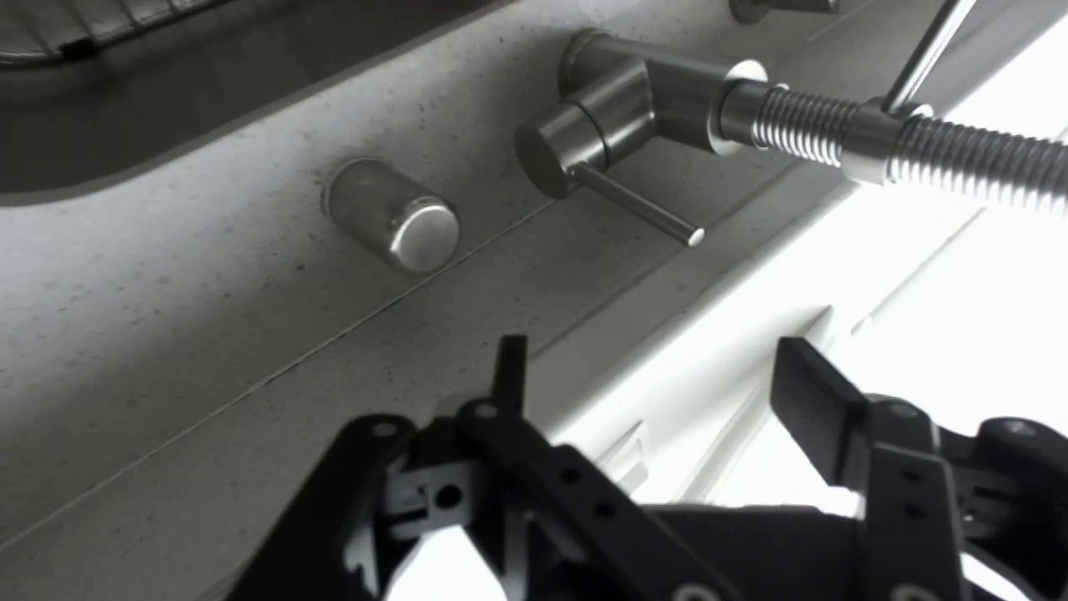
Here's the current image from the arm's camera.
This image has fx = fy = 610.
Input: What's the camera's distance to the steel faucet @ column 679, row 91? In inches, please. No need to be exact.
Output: 12in
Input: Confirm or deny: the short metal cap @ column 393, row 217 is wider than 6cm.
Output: no
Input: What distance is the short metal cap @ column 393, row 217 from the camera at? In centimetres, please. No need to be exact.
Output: 28cm
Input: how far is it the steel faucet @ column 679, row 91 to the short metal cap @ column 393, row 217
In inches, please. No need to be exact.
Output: 6in
